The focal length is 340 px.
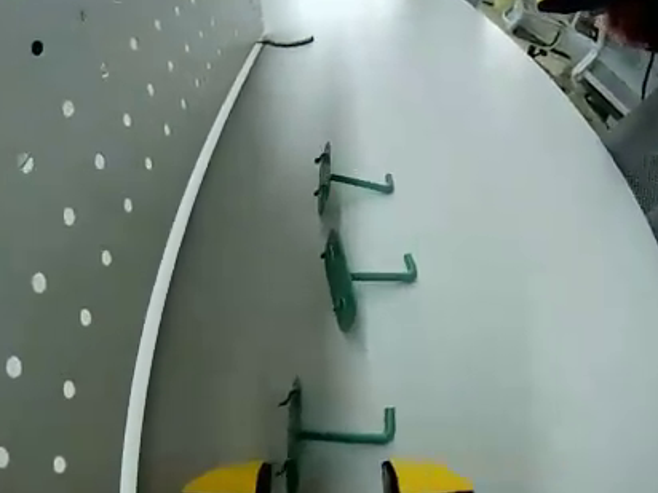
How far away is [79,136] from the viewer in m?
0.087

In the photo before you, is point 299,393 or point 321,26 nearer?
point 299,393

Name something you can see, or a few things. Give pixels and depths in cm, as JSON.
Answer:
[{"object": "table", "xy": [527, 315], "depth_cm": 14.8}]

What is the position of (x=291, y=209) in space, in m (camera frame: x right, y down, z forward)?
(-0.020, -0.020, 0.183)

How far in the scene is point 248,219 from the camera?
18.0 cm

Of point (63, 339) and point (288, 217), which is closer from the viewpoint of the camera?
point (63, 339)

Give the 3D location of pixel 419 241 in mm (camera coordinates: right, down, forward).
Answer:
(47, -3, 171)

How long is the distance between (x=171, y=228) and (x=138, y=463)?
117 millimetres

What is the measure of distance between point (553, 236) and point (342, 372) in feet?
0.504

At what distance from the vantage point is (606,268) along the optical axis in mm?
165

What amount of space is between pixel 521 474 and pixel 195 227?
205mm

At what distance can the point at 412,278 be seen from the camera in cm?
15.8

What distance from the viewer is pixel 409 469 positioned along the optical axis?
0.084m

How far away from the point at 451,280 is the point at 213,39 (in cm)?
21.9

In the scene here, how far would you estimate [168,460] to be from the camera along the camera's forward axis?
4.28 inches

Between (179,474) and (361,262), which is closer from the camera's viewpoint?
(179,474)

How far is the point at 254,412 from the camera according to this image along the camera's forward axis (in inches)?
4.83

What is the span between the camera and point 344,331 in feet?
0.469
